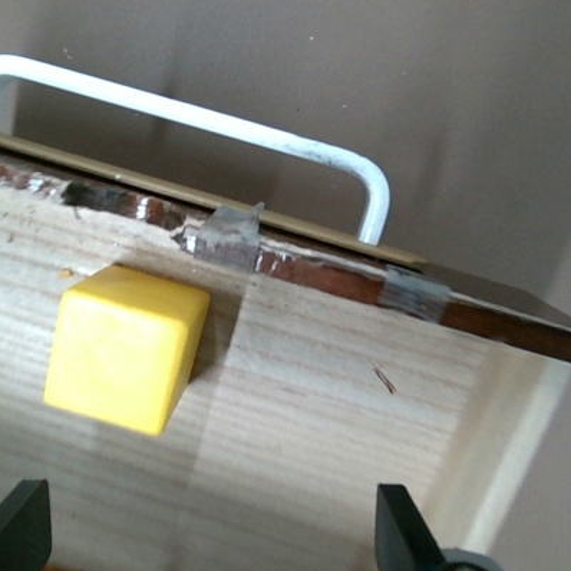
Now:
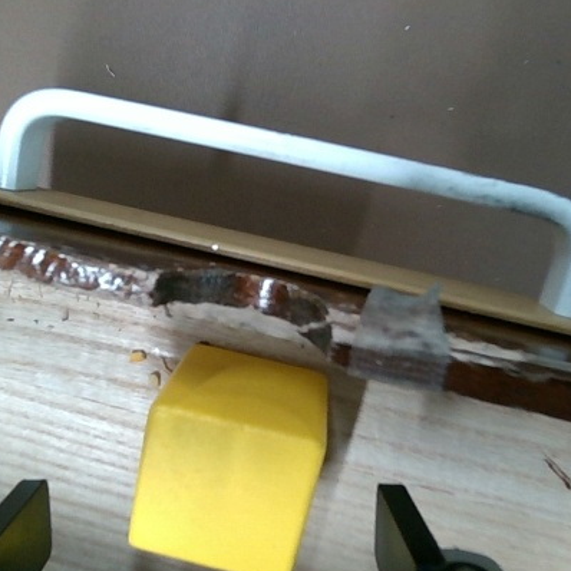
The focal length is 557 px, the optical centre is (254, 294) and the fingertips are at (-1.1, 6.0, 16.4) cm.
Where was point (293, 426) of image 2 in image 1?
[167, 311]
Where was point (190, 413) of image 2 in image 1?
[92, 297]
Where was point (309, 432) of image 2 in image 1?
[179, 316]
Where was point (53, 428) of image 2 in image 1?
out of view
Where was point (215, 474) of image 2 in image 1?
[108, 344]
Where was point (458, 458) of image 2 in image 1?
[310, 366]
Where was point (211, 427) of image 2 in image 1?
[107, 308]
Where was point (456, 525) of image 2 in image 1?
[309, 422]
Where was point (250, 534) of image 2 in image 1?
[133, 393]
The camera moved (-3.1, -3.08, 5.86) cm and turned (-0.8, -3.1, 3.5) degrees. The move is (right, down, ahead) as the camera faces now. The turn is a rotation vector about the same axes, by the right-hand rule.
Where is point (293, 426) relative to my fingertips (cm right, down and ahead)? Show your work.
In image 1: (167, 311)
Lens distortion: small
Corrected for the turn = (167, 311) rotated by (0.8, 3.1, -3.5) degrees = (199, 307)
Shift in y = 307 - 426 = -119 px
Pixels from centre = 307 - 294 = 13 px
Depth = (focal length * move down - pixels from centre * move ahead) / shift = (557 * (-3.08) - 13 * 5.86) / (-119) = (-1715.56 - 76.18) / (-119) = -1791.74 / (-119) = 15.1 cm
Right of the camera = (x - centre x) * depth / focal length = (293 - 254) * 15.1 / 557 = 1.1 cm
Down from the camera = (y - centre y) * depth / focal length = (426 - 294) * 15.1 / 557 = 3.6 cm
From the fingertips = (right, down, depth) - fingertips = (1.1, 3.6, 15.1) - (-1.1, 6.0, 16.4) = (2.2, -2.4, -1.3) cm
Between the fingers? no
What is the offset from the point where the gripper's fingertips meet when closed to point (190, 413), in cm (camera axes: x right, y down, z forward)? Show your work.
In image 1: (92, 297)
Lens distortion: small
Corrected for the turn = (92, 297) rotated by (0.8, 3.1, -3.5) degrees = (124, 298)
Shift in y = 298 - 413 = -115 px
Pixels from centre = 298 - 294 = 4 px
Depth = (focal length * move down - pixels from centre * move ahead) / shift = (557 * (-3.08) - 4 * 5.86) / (-115) = (-1715.56 - 23.44) / (-115) = -1739 / (-115) = 15.1 cm
Right of the camera = (x - centre x) * depth / focal length = (190 - 254) * 15.1 / 557 = -1.7 cm
Down from the camera = (y - centre y) * depth / focal length = (413 - 294) * 15.1 / 557 = 3.2 cm
From the fingertips = (right, down, depth) - fingertips = (-1.7, 3.2, 15.1) - (-1.1, 6.0, 16.4) = (-0.6, -2.8, -1.3) cm
Between the fingers? no
